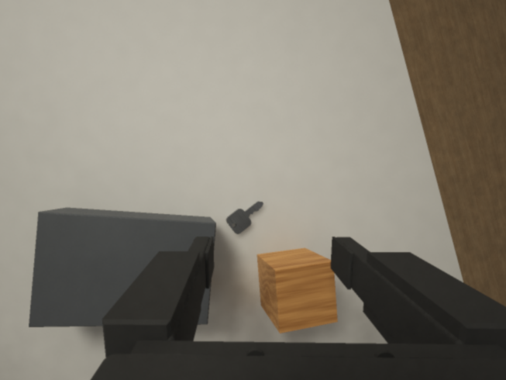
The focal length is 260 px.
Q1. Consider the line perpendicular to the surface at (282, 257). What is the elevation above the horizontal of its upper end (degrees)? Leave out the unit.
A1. 0

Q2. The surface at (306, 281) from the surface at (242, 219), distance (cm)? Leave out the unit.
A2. 7.4

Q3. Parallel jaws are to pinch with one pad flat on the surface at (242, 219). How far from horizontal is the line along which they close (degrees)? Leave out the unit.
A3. 90

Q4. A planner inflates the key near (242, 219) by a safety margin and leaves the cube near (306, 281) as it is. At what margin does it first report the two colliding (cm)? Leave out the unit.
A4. 2.6

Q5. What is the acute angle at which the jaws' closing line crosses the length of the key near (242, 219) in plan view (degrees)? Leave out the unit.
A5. 36

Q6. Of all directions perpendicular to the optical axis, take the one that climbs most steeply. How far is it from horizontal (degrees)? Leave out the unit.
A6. 16

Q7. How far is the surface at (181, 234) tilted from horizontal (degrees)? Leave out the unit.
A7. 0

